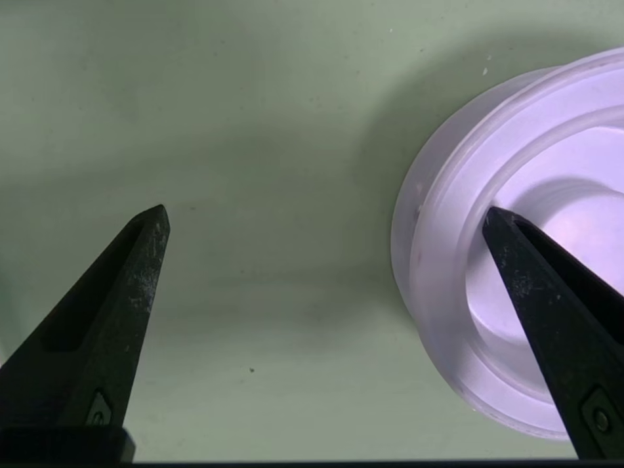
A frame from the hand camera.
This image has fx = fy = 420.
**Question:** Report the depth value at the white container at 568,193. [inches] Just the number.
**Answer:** 4.6

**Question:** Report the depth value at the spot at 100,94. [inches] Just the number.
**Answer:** 5.2

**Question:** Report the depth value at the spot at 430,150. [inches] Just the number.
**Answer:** 5.0

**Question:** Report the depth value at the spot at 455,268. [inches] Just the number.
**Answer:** 4.3

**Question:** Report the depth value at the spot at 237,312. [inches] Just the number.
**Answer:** 5.9

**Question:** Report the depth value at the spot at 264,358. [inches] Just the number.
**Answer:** 6.1

